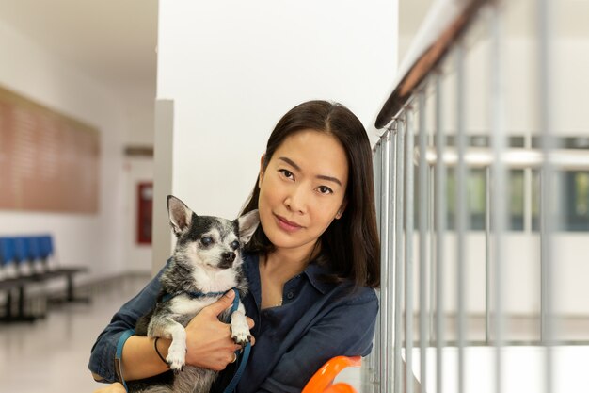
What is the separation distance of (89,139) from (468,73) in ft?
33.5

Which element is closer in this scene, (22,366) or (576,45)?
(22,366)

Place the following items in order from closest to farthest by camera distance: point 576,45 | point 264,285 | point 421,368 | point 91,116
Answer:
point 421,368
point 264,285
point 576,45
point 91,116

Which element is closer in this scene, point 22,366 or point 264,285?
point 264,285

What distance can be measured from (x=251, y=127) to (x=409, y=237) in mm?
1197

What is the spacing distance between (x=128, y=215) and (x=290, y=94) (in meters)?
10.6

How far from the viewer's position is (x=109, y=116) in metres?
11.3

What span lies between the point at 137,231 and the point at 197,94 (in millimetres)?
10525

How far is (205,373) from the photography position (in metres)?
1.50

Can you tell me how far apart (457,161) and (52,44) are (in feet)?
28.1

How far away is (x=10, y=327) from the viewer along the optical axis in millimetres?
6441

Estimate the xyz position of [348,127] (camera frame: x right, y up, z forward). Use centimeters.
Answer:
(14, 18, 146)

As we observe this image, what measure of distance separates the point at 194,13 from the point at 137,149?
33.5ft

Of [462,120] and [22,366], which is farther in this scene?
[22,366]

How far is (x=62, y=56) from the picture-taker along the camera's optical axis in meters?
8.79

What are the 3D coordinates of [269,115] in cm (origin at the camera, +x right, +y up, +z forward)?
(-10, 33, 229)

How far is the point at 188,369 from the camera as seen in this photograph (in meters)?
1.47

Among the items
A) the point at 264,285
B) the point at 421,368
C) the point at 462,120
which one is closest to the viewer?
the point at 462,120

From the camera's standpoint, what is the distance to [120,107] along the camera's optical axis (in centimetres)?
1191

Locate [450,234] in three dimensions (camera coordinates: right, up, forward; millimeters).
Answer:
(1781, -430, 6449)

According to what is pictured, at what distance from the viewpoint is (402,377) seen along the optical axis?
144 cm

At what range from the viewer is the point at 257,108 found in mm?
2297

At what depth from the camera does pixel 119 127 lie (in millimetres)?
11820
